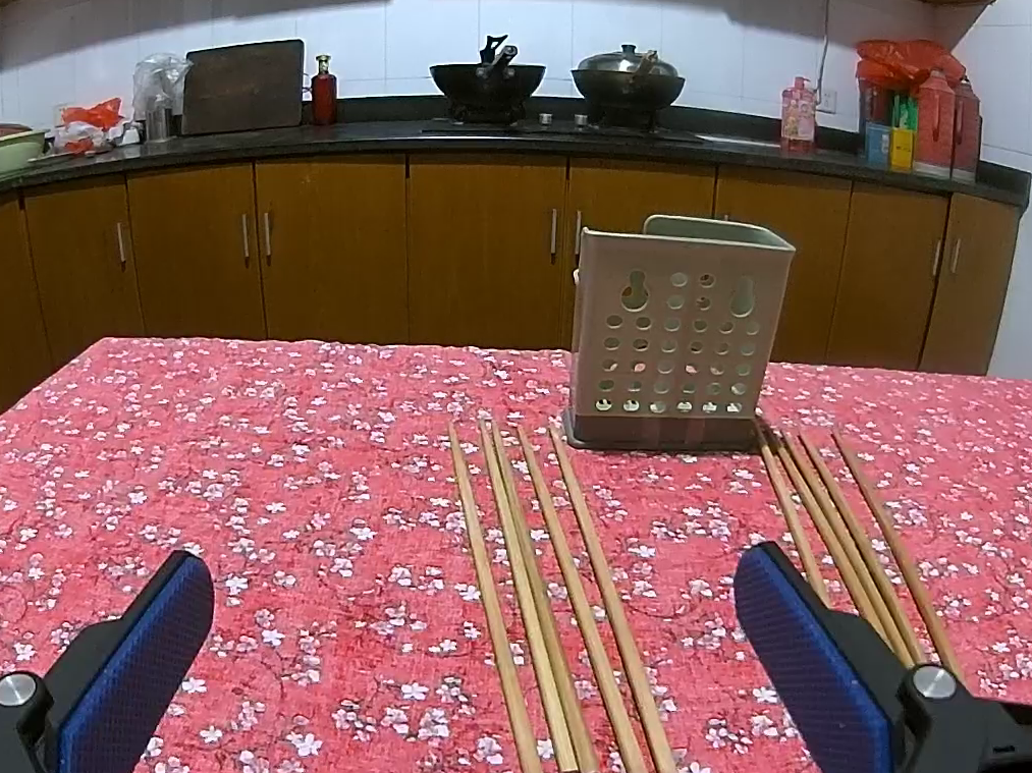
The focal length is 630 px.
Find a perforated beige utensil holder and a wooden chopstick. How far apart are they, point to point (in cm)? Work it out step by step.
Perforated beige utensil holder: at (677, 306), depth ≈ 36.4 cm
Wooden chopstick: at (525, 742), depth ≈ 20.4 cm
Difference in the image plane ≈ 20.5 cm
Depth difference = 36.4 - 20.4 = 16.0 cm
Total distance = √(difference in the image plane² + depth difference²) = √(20.5² + 16.0²) = 26.0 cm
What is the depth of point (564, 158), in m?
1.42
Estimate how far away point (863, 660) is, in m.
0.07
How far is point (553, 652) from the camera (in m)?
0.24
